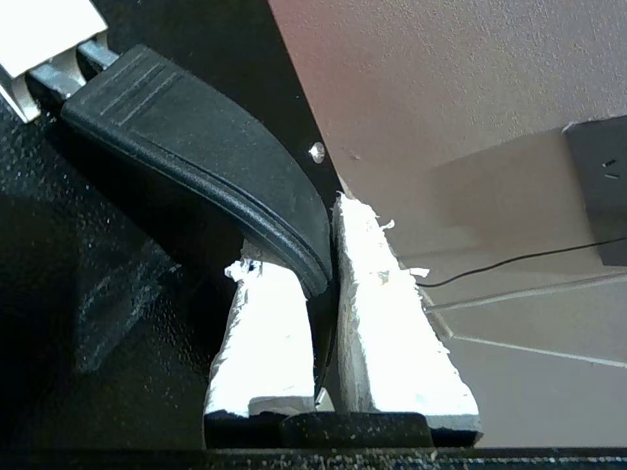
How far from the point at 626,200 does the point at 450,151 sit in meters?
0.154

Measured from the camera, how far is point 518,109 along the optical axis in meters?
0.367

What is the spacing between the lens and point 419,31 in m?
0.345

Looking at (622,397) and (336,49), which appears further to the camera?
(622,397)

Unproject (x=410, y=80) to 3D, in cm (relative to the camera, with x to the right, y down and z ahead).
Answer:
(8.5, -13.7, 38.0)

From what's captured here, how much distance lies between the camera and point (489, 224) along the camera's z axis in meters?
0.481

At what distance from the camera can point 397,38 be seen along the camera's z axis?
1.166ft

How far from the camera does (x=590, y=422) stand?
59.6cm

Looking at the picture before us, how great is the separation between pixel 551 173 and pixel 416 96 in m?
0.144

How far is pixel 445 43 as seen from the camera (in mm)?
346

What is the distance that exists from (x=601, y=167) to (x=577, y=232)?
0.090 metres

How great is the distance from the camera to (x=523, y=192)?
16.93 inches

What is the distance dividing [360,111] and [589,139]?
0.640 ft

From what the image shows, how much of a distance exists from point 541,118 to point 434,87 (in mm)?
91

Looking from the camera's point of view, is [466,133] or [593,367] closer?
[466,133]

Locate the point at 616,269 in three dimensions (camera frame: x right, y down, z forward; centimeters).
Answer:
(31.3, 3.6, 46.0)

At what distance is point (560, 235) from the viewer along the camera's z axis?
45.5 cm

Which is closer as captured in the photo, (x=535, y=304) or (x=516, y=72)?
(x=516, y=72)

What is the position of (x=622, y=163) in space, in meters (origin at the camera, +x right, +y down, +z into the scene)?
(0.254, -0.059, 0.366)

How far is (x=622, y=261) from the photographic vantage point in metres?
0.449

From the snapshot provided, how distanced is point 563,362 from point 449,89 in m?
0.477
